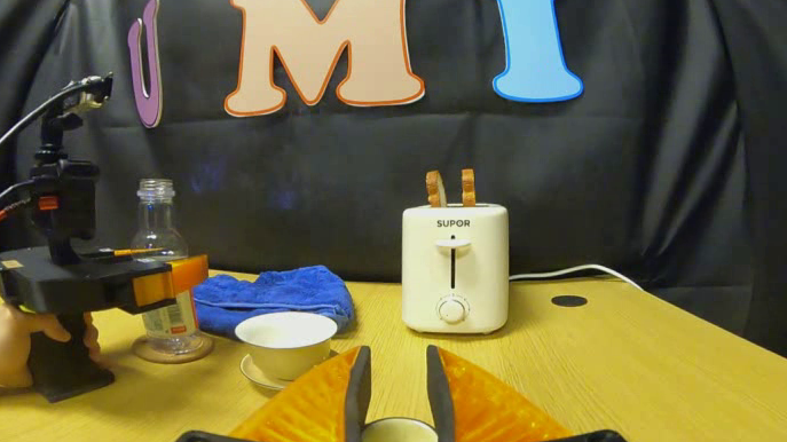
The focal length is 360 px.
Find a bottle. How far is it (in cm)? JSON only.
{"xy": [170, 323], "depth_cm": 30.1}
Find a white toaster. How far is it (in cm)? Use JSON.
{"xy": [455, 235], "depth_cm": 40.3}
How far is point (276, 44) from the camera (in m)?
0.631
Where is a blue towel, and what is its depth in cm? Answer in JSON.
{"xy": [307, 289], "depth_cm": 49.1}
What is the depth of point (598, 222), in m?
0.604
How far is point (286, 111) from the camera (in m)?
0.648
